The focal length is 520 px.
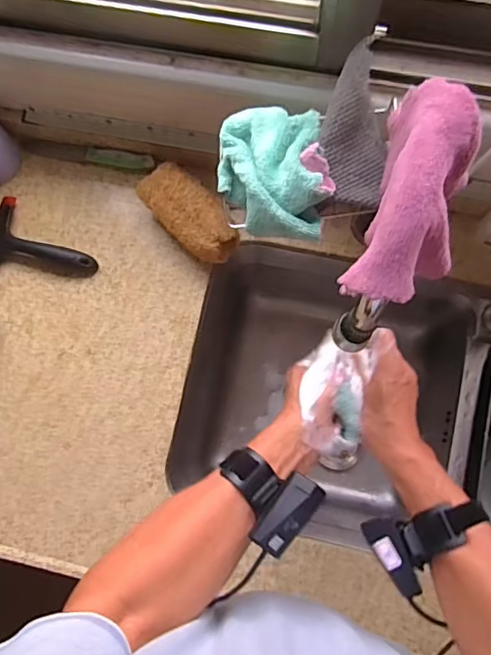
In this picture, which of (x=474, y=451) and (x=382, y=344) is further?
(x=474, y=451)

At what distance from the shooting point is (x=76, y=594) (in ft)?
1.311

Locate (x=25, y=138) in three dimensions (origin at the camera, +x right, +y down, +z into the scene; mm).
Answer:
(-332, -285, 788)

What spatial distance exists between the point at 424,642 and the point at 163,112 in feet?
2.433

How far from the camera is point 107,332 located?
2.398 feet

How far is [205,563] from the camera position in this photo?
0.430 meters

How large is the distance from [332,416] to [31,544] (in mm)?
456

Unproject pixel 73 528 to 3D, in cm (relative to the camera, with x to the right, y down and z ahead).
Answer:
(-23.0, 26.8, 69.1)

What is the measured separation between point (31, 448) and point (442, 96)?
2.112 ft

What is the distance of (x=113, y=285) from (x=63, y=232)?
0.358ft

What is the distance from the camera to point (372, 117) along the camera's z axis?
1.590 feet

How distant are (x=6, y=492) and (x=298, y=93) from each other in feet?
2.059

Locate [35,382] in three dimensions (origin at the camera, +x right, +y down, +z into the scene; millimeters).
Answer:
(-293, 77, 726)

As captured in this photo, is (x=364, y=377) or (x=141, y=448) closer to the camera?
(x=364, y=377)

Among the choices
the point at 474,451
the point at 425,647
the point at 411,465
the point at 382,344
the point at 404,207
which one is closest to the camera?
the point at 404,207

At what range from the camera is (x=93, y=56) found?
0.609m

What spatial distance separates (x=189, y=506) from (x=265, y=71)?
45.9 centimetres

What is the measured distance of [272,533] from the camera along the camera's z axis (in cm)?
43.5

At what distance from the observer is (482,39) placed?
76.8 cm

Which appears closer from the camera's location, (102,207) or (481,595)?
(481,595)

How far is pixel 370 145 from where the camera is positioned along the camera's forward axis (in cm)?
48.6

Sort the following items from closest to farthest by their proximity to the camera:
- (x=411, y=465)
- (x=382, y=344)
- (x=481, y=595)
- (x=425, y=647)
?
(x=481, y=595) < (x=411, y=465) < (x=382, y=344) < (x=425, y=647)

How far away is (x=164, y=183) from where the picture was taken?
2.236 ft
